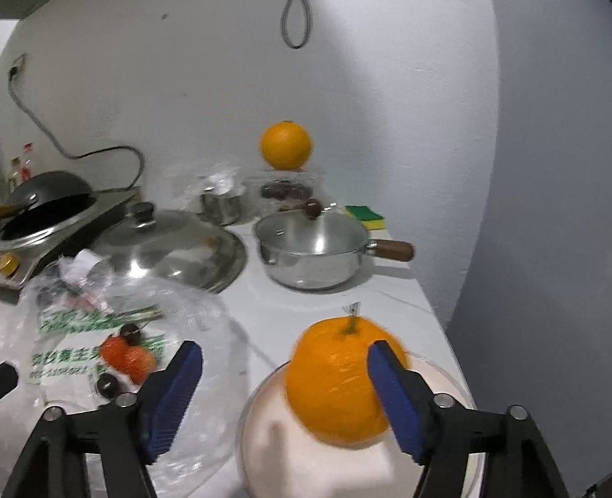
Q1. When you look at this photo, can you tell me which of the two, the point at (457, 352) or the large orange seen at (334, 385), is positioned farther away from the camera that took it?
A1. point at (457, 352)

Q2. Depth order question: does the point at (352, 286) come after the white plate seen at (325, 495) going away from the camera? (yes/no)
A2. Yes

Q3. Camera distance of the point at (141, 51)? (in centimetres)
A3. 48

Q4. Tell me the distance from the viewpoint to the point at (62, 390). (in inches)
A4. 7

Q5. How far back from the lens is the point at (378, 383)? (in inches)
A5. 4

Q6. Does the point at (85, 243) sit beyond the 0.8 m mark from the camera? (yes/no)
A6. No

